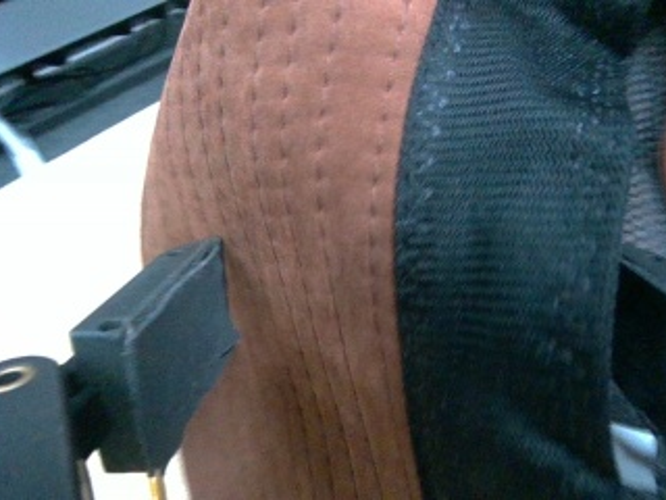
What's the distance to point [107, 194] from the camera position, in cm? 36.3
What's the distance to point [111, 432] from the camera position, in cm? 6.8
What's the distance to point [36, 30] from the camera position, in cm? 136.2
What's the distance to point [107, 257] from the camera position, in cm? 32.2
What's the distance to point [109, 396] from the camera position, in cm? 6.7
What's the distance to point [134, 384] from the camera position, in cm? 6.6
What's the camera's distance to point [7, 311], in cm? 30.7
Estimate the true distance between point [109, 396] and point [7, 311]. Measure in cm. 30.0
